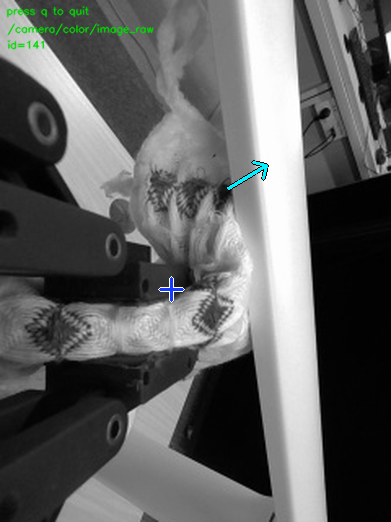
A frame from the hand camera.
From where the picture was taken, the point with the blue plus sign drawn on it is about 88 millimeters away.
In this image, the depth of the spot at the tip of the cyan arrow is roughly 87 millimeters.
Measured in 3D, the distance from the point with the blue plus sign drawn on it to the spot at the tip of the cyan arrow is 38 millimeters.
